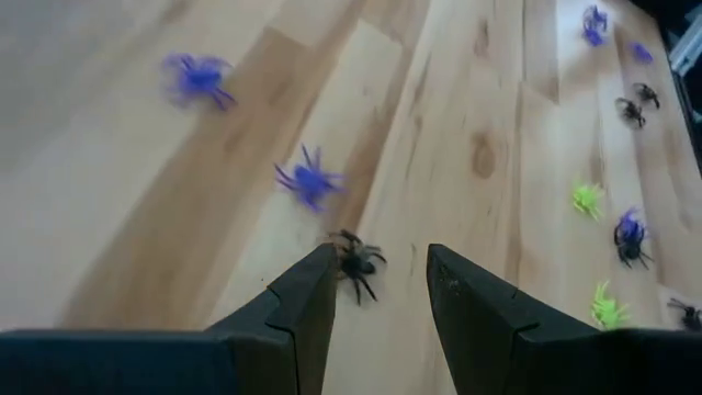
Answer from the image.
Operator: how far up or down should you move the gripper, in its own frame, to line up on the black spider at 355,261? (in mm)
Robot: Shift 27 millimeters down.
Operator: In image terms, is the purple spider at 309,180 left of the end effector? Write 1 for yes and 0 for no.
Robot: 1
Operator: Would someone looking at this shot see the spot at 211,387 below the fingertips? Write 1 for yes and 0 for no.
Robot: 1.
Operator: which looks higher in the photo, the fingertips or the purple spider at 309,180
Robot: The purple spider at 309,180 is higher in the photo.
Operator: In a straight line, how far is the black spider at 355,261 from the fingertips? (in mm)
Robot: I estimate 56 millimeters.
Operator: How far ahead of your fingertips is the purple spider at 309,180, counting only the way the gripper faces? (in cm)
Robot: 6.8 centimeters forward.
